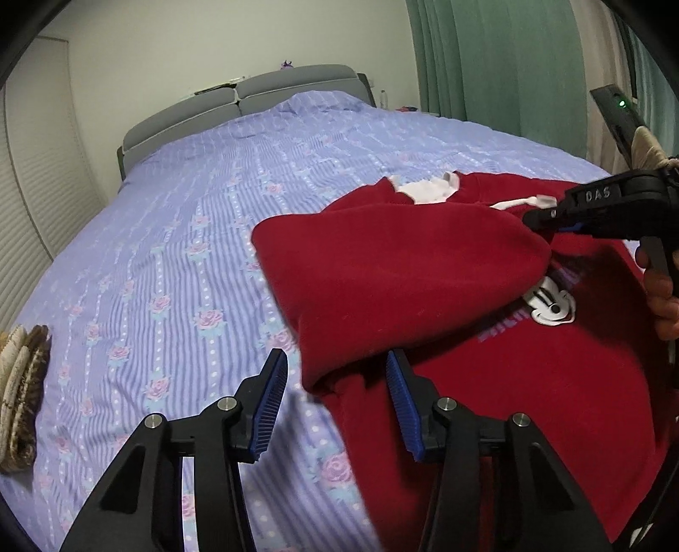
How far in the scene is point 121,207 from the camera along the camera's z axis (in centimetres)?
53.1

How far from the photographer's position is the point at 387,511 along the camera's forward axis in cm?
8.0

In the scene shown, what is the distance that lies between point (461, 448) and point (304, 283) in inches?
4.41

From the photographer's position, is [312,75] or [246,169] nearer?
[246,169]

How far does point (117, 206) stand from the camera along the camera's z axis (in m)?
0.571

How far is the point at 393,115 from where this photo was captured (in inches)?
30.76

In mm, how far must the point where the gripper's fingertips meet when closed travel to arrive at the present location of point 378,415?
36

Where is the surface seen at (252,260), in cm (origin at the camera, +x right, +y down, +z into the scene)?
(-6.9, -2.4, 20.8)

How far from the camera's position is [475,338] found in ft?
0.448

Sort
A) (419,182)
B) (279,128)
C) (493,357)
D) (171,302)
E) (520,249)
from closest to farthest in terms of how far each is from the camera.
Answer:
(493,357), (520,249), (171,302), (419,182), (279,128)

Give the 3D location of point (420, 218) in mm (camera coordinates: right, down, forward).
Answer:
(60, -51, 175)

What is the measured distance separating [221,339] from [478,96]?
1868 mm

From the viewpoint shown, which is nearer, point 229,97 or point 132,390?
point 132,390

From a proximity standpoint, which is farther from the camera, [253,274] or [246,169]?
[246,169]

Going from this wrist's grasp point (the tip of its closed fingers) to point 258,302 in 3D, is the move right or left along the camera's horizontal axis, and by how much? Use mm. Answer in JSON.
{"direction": "left", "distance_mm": 53}

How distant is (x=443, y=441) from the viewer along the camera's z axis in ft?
0.207

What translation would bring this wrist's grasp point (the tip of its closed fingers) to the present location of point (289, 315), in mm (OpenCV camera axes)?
(-25, -21, 12)

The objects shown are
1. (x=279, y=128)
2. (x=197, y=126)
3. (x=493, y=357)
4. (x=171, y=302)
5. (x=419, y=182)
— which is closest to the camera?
(x=493, y=357)

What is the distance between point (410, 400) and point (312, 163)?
37.2 cm

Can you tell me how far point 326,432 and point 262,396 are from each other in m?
0.047

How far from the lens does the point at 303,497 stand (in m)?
0.088

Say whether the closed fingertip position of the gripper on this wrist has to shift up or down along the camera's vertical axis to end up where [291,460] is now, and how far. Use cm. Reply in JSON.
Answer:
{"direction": "down", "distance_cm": 4.5}

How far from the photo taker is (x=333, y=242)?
16.6 centimetres

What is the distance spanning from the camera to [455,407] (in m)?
0.073

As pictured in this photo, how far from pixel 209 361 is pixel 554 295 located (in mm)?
247

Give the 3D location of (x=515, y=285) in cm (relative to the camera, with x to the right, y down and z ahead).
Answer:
(11.3, -0.3, 13.7)

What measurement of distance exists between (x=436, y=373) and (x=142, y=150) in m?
1.847
